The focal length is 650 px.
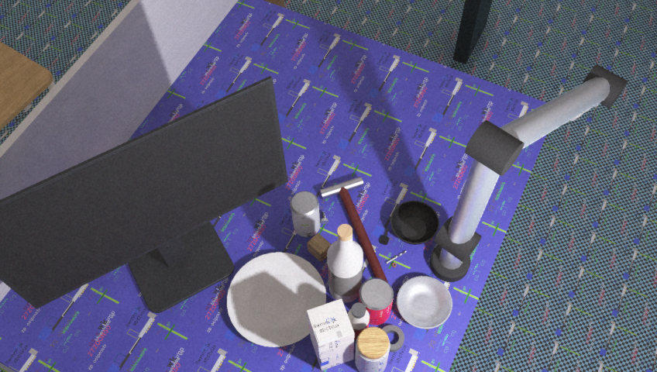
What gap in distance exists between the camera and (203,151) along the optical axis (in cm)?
125.2

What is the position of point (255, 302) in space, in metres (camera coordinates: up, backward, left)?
(-0.271, -1.511, 0.170)

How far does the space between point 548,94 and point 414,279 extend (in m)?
1.627

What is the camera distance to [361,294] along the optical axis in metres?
1.403

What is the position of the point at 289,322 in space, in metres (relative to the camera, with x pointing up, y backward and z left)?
(-0.312, -1.485, 0.089)

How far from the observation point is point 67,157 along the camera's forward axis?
1.550 m

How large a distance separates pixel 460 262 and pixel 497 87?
0.582 m

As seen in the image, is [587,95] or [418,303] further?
[418,303]

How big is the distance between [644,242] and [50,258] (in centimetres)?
210.6

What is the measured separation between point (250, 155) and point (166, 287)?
0.415m

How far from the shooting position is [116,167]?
1155 mm

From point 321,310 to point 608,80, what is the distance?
0.793 meters

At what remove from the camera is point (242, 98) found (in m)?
1.189

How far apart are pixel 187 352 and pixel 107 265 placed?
267 mm

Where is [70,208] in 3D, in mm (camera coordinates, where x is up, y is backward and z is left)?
(-40, -1174, 467)

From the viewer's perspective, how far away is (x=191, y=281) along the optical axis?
1.534 meters

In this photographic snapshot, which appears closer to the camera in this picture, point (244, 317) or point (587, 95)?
point (587, 95)

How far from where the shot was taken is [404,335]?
1.449 metres

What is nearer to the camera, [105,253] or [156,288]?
[105,253]

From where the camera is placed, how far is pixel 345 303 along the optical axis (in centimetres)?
150.9

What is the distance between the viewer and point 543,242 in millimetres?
2466
